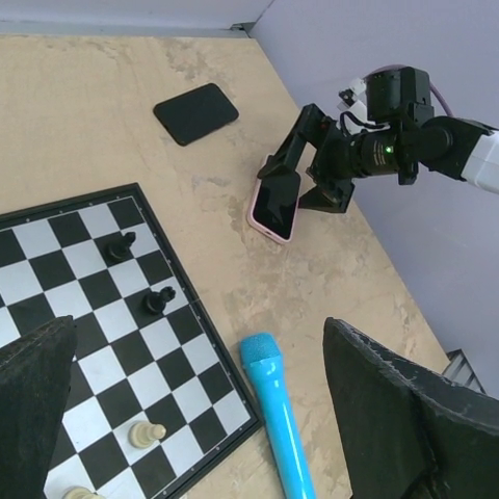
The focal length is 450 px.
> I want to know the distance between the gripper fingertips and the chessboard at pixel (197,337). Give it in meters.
about 0.355 m
